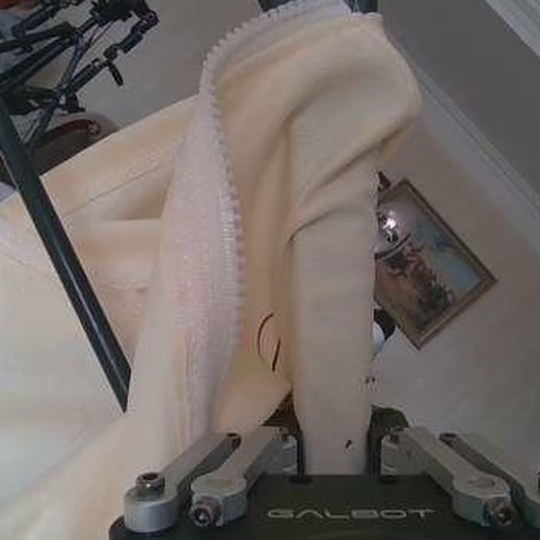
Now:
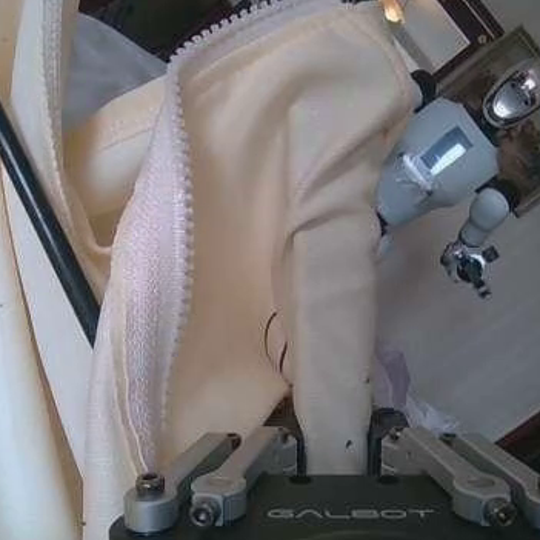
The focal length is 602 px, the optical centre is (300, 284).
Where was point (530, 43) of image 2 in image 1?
[415, 194]
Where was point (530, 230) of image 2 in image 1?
[430, 358]
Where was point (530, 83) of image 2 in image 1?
[391, 223]
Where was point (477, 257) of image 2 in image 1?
hidden
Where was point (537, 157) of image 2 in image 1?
[431, 292]
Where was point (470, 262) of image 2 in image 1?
hidden
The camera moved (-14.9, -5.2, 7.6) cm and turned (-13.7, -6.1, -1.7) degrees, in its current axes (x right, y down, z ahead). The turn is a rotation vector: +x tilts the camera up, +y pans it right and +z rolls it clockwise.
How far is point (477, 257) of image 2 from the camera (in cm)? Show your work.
Same point in image 1: hidden, so can't triangulate
Estimated depth ≈ 164.5 cm
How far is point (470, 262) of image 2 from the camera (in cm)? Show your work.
Same point in image 1: hidden, so can't triangulate
Estimated depth ≈ 162.5 cm
